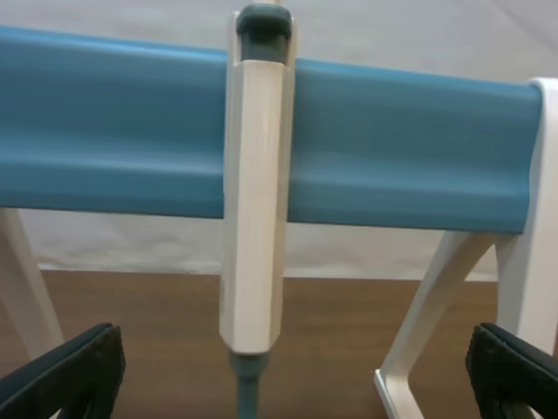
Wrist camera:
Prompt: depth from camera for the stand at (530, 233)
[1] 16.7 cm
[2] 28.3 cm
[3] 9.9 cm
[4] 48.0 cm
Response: 1

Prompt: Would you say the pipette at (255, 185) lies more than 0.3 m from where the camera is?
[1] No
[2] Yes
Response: 1

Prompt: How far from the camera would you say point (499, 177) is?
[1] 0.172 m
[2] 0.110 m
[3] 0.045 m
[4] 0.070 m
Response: 1

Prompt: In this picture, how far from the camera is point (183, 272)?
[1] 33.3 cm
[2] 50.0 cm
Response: 2

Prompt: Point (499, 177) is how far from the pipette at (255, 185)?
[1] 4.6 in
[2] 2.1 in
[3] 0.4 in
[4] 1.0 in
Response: 1

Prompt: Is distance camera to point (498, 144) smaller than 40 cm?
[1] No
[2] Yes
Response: 2

